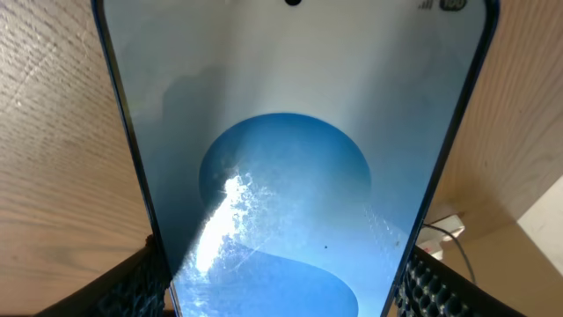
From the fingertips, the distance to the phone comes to 5.8 cm.
